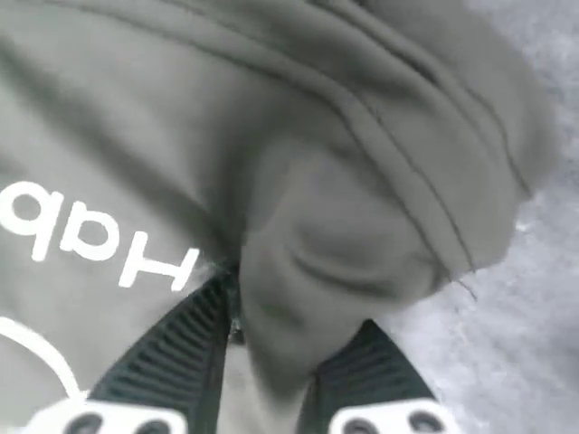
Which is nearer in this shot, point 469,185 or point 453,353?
point 469,185

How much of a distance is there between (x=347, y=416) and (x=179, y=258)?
74mm

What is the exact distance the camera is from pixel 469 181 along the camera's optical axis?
4.28 inches

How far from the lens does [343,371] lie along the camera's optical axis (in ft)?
0.29

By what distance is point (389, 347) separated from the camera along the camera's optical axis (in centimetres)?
9.6

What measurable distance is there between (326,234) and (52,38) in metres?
0.09

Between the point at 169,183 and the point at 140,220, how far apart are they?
15 millimetres

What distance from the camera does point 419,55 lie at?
9.9 centimetres

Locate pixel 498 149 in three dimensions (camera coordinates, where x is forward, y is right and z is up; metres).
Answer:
(0.106, 0.052, 0.018)

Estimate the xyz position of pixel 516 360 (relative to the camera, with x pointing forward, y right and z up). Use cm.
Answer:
(15.0, 8.0, -5.2)

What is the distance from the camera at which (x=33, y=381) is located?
146mm

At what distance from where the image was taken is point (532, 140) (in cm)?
10.5

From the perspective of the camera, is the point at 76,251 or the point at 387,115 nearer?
the point at 387,115

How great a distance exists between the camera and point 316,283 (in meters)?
0.12

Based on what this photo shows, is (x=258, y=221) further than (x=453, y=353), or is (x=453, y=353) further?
(x=453, y=353)

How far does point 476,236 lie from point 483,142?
1.08 inches

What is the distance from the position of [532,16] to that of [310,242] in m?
0.08

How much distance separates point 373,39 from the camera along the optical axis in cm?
9.8

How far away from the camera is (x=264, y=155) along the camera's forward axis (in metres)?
0.12

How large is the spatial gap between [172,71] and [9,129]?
0.05 metres

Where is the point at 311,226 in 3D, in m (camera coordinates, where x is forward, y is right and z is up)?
(0.116, 0.004, -0.003)
